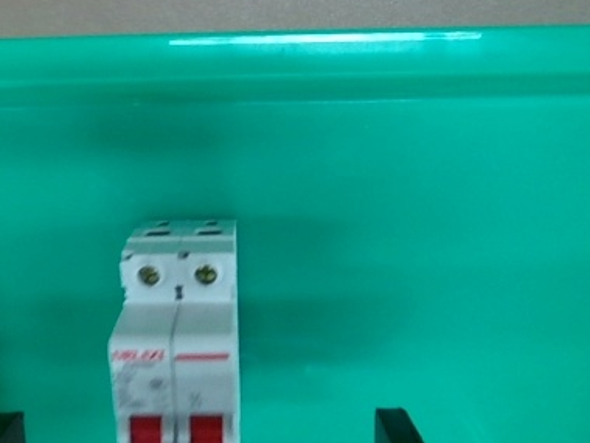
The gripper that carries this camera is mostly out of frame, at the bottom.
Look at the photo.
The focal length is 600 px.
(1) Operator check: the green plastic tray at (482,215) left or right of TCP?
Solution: right
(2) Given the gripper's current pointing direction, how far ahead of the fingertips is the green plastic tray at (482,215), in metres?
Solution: 0.063
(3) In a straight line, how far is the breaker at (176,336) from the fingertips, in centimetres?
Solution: 2.6
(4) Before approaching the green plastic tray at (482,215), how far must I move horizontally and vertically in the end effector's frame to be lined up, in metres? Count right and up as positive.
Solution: 0.101, 0.048
